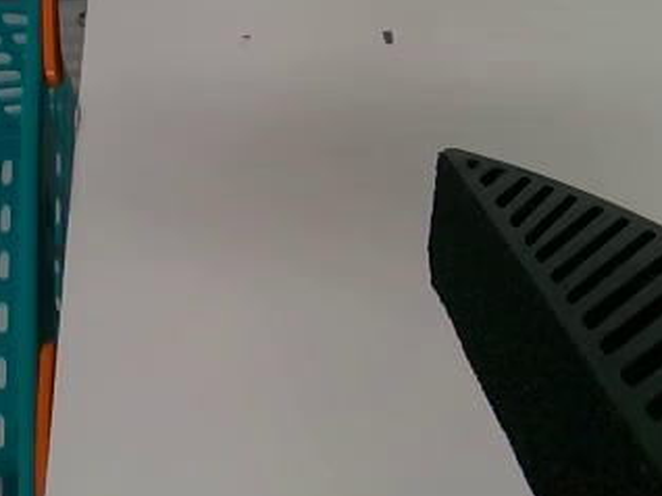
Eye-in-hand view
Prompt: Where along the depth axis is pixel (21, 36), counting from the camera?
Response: around 48.3cm

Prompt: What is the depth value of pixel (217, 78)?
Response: around 32.6cm

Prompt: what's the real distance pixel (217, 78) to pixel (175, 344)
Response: around 11.0cm

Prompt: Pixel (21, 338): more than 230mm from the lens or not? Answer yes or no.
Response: yes

